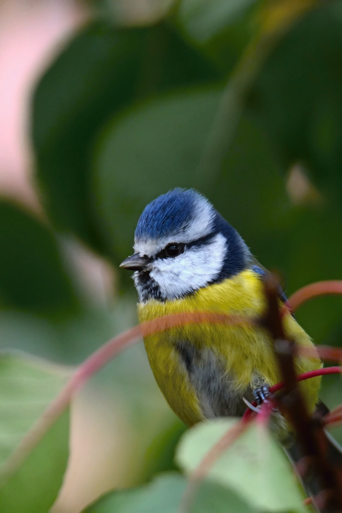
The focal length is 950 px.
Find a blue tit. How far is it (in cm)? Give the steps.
Location: (205, 284)
Edges: (162, 194), (244, 410)
Apparent size = sqrt((244 - 162)^2 + (410 - 194)^2) = 231 px
True size ≈ 6.2 cm
Depth = focal length * true size / apparent size = 950 * 6.2 / 231 = 25.5 cm
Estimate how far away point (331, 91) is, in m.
0.26
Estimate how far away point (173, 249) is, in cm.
26.9
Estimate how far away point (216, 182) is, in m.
0.26
